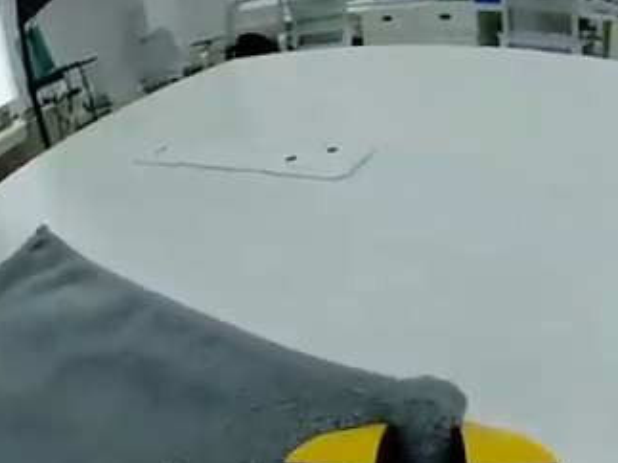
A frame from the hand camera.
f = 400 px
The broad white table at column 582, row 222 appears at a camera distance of 18.9 cm.
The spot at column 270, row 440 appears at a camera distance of 12.6 cm.
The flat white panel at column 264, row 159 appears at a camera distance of 35.0 cm.
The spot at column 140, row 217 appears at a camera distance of 31.1 cm.
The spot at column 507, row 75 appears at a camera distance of 47.9 cm.
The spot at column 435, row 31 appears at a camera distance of 223.6 cm.
